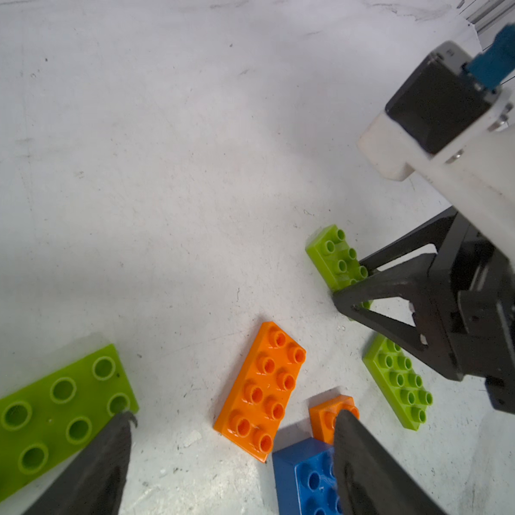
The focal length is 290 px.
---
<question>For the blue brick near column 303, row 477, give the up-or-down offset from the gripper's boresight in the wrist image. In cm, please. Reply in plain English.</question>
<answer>7.3 cm down relative to the gripper axis.</answer>
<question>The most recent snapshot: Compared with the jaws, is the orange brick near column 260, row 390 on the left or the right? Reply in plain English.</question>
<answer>My answer: right.</answer>
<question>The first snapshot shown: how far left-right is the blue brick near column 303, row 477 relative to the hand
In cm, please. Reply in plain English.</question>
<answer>Probably 4.4 cm to the right.</answer>
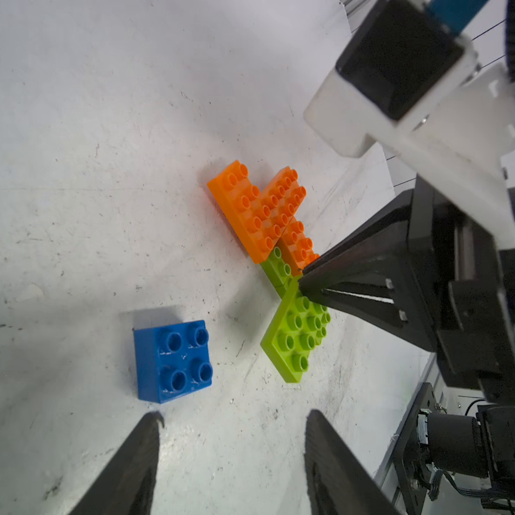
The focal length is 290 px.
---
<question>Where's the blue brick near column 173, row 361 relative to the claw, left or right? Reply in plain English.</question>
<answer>For the blue brick near column 173, row 361, it's left.</answer>
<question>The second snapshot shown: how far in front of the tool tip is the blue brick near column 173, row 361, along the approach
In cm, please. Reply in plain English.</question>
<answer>About 3.8 cm.</answer>
